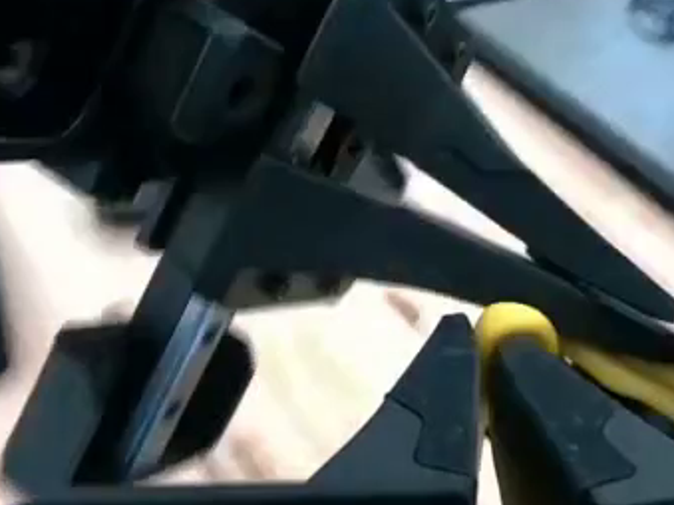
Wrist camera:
> Need the farther of the spot at <392, 446> and the spot at <303, 338> from the camera.
The spot at <303, 338>.
> I want to know how far the spot at <579, 265> is from the camera. In mm, please.
112 mm.
> Of the spot at <641, 177> and the spot at <519, 420>, which is a longer way from the camera?
The spot at <641, 177>.
> In this picture, how far from the camera is the spot at <583, 303>, in mm?
111 mm.
> Please report the distance between the lens and the spot at <647, 207>. In mm, please.
459 mm.
